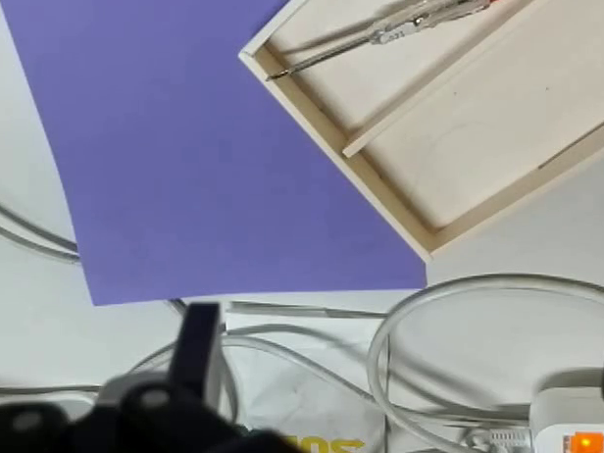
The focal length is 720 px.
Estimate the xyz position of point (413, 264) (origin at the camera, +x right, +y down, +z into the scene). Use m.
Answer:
(0.078, 0.027, 0.507)

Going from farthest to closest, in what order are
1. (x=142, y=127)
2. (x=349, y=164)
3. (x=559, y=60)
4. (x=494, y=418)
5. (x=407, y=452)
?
1. (x=407, y=452)
2. (x=494, y=418)
3. (x=142, y=127)
4. (x=349, y=164)
5. (x=559, y=60)

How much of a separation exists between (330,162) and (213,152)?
0.08m

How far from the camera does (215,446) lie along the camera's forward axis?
96 millimetres

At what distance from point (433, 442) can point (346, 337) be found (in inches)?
4.44

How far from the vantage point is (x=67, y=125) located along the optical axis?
508 millimetres

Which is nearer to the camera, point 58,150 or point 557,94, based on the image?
point 557,94

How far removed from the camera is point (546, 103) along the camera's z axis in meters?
0.43

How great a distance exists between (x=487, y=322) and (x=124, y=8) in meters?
0.33

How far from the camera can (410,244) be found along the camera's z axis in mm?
501

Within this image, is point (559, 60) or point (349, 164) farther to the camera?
point (349, 164)

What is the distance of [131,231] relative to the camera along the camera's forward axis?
541 millimetres

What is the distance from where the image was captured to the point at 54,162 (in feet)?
1.72

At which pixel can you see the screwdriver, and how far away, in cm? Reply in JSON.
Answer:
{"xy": [388, 31], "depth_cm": 42.0}

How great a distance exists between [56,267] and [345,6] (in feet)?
1.02

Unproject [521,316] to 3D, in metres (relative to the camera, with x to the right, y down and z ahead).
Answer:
(0.156, 0.064, 0.514)

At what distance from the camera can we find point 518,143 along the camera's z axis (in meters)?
0.45

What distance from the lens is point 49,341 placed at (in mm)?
616
